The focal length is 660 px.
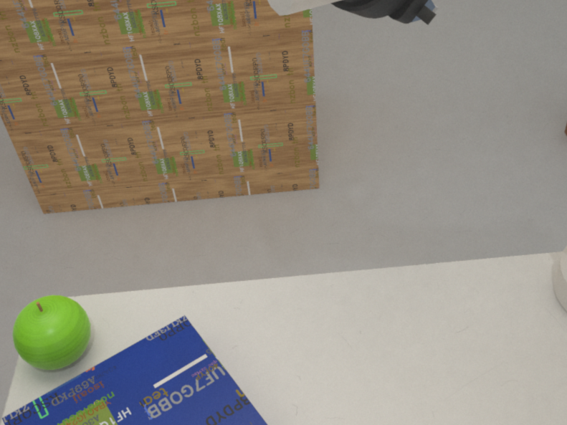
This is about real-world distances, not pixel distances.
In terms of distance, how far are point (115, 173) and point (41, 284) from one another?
385 mm

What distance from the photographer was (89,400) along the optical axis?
513mm

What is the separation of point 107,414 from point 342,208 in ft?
5.028

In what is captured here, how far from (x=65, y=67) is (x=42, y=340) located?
1335mm

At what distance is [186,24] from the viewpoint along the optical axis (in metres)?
1.663

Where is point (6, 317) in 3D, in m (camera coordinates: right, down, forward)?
(-0.745, 0.283, 1.776)

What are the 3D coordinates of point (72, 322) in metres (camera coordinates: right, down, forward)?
(-0.175, 0.092, 0.549)

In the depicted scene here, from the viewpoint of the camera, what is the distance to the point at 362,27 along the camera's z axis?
2.797 metres

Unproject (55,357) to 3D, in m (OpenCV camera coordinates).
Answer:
(-0.187, 0.119, 0.543)

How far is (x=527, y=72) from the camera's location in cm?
246.4

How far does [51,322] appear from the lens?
541 mm

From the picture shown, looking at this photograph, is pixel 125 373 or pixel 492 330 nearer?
pixel 125 373

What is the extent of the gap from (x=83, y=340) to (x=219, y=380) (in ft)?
0.418

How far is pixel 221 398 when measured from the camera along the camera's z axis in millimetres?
506

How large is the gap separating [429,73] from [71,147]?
1.354 m

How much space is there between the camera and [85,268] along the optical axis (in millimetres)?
1889

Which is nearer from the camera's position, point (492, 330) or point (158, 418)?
point (158, 418)

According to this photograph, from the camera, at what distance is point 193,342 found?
1.794 ft

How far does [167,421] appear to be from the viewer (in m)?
0.496

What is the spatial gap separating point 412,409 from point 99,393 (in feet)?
0.809
